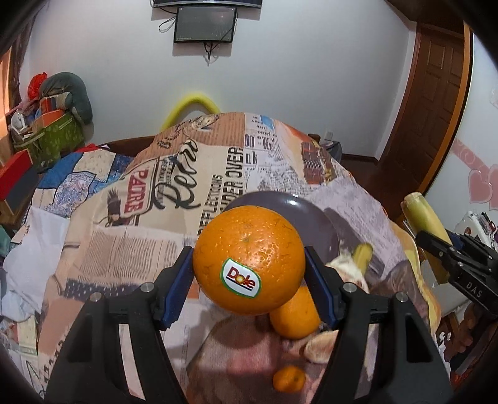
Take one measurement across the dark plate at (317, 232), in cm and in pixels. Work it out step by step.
Real size: about 18.3 cm
Edges: (244, 194), (339, 244)
Apparent size = sqrt((339 - 244)^2 + (244 - 194)^2) = 107 px
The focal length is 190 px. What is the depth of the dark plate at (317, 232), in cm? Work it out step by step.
Depth = focal length * real size / apparent size = 190 * 18.3 / 107 = 32.5 cm
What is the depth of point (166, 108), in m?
1.213
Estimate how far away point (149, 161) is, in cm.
50.3
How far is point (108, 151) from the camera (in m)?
0.704
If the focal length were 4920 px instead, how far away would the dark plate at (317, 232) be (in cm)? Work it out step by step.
Depth = focal length * real size / apparent size = 4920 * 18.3 / 107 = 841.5 cm
